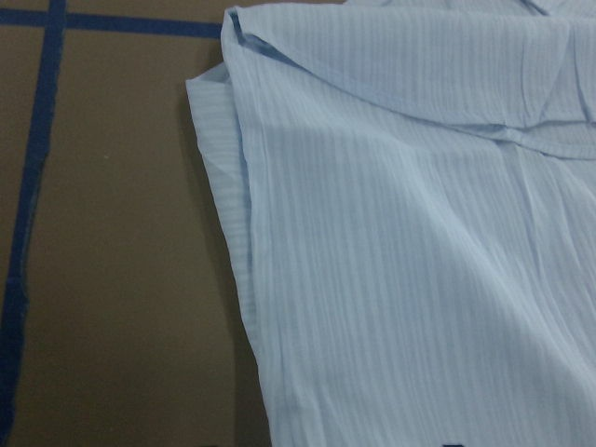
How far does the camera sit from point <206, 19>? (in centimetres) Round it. Close to 24 cm.
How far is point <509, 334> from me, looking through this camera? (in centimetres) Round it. It's 20 cm away.
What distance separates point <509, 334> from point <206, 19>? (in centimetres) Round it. It comes to 22 cm.
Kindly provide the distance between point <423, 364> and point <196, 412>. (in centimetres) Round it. The distance is about 10 cm.
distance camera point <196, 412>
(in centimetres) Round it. Somewhere near 18 cm.
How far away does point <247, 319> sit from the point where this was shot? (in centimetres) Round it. Somewhere near 19 cm.
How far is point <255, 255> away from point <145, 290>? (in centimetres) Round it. Approximately 5 cm.
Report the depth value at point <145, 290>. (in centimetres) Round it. I'd say 19 cm.
